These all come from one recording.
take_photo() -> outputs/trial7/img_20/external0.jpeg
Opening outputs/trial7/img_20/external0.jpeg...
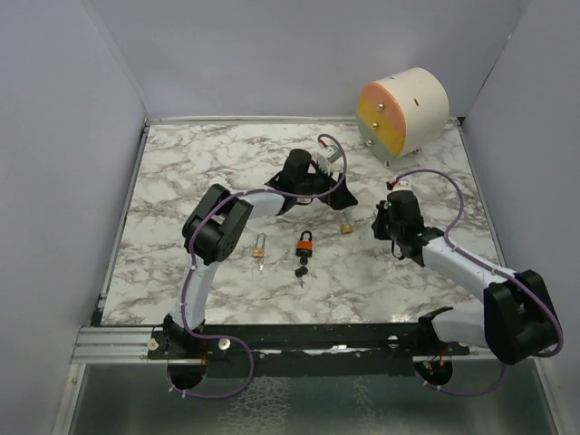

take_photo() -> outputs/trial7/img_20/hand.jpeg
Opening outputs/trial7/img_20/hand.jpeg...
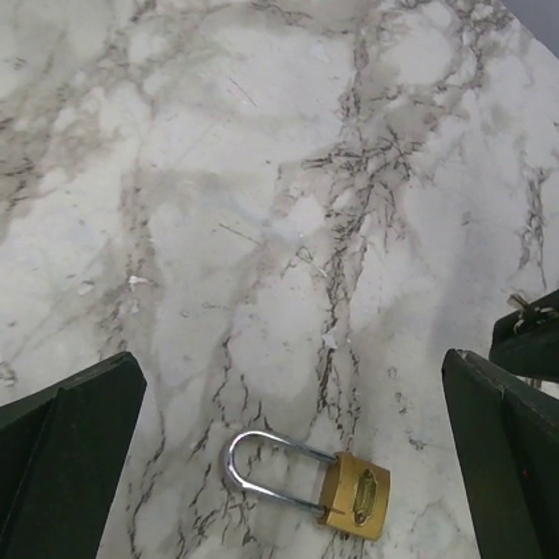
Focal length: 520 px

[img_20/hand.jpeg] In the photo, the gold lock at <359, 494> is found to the right of the gripper.
